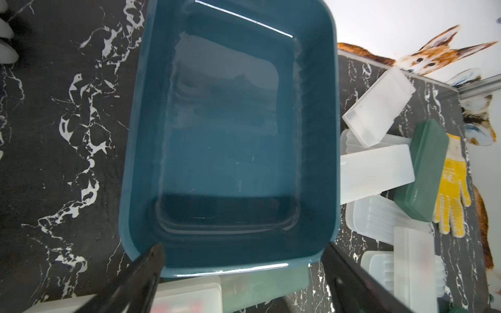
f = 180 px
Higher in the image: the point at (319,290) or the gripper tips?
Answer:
the gripper tips
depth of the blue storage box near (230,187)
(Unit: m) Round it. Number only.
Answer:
0.26
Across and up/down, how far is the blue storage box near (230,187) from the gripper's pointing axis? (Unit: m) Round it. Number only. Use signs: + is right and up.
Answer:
-0.02, -0.07
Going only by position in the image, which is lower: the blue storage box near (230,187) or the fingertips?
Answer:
the fingertips
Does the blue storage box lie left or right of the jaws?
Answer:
left
